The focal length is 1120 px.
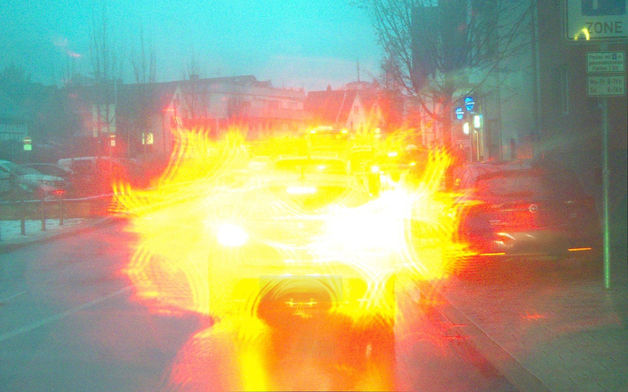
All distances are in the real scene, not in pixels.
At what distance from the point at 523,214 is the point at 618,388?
6002 mm

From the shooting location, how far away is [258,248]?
9.68m

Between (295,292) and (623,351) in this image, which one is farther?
(295,292)

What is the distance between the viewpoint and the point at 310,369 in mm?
9554

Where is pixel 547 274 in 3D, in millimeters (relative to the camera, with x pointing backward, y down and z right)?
(-13102, 961, 2751)

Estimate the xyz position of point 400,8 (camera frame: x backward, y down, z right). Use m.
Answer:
(-19.18, -3.13, 1.52)

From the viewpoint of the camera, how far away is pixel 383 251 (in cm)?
974

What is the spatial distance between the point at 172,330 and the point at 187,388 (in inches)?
108

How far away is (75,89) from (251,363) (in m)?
41.0

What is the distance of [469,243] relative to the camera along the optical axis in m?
13.4

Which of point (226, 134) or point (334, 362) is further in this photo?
point (226, 134)

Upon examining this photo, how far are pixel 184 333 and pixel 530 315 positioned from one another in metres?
3.42

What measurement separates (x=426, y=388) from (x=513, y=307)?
13.9 feet

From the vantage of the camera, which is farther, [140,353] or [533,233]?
[533,233]

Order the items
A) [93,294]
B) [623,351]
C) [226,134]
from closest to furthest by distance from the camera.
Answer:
[623,351] < [93,294] < [226,134]

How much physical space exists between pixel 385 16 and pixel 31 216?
1180 centimetres

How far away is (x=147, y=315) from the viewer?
11.6 meters

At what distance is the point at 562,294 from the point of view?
1223 cm

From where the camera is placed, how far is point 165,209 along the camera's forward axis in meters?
33.8

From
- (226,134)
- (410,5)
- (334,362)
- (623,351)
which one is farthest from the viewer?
(226,134)

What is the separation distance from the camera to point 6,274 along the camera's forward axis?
51.6 feet

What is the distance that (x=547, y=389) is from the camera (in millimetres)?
7493

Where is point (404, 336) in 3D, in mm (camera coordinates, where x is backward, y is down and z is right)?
(-9599, 1228, 792)
